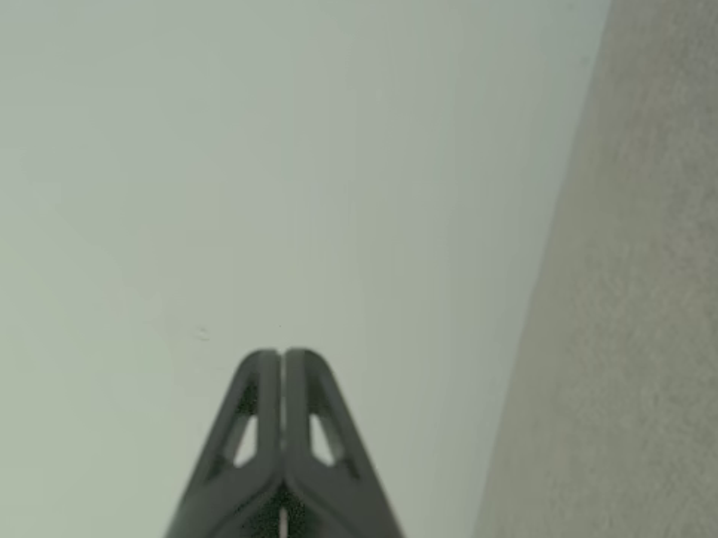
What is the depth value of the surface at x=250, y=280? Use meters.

0.650

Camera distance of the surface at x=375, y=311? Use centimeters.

67.6

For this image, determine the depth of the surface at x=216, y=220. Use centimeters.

62.0

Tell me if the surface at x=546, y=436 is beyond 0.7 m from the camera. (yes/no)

No.

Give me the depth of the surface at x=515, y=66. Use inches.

22.6

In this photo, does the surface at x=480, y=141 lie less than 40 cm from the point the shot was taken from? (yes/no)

No.

